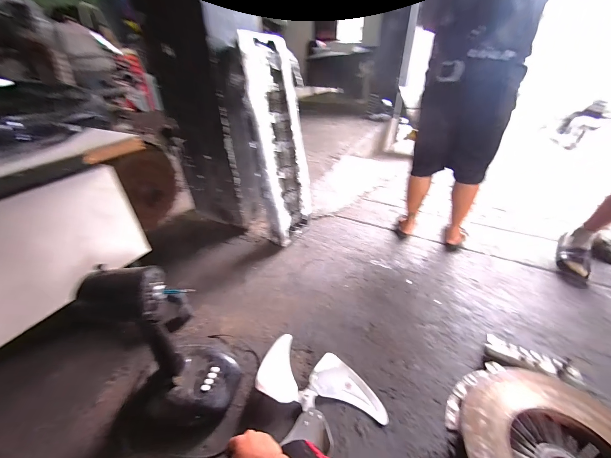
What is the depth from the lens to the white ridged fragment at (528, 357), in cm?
85.8
